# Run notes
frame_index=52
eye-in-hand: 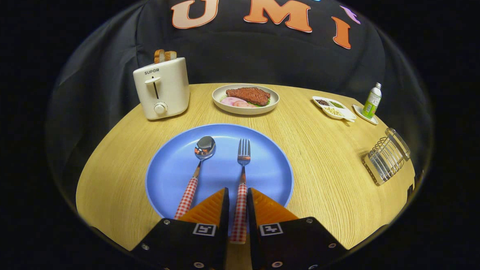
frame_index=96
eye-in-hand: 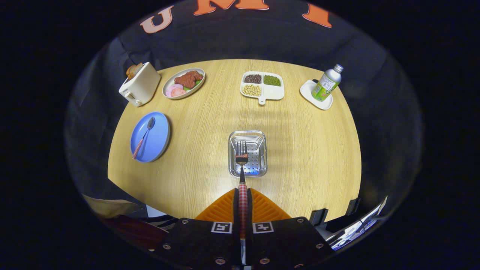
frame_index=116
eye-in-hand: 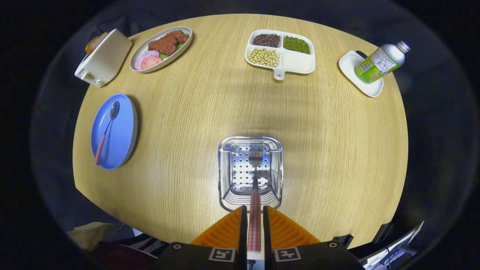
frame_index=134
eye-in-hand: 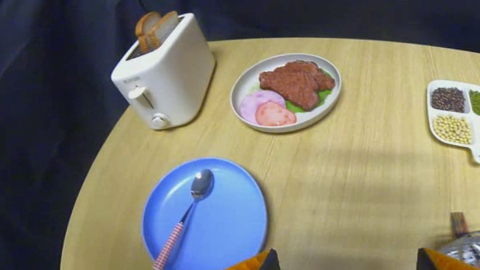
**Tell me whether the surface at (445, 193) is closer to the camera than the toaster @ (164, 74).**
yes

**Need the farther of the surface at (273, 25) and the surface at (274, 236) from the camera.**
the surface at (273, 25)

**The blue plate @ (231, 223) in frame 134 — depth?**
~0.352m

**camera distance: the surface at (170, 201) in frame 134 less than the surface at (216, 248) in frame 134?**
no

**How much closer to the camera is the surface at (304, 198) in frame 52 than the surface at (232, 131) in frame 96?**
0.198m

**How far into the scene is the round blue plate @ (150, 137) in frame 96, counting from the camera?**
~0.351m

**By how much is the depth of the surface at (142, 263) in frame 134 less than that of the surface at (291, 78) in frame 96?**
0.057m

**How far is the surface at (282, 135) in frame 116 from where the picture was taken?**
~0.268m

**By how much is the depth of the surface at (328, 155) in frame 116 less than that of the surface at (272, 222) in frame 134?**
0.085m

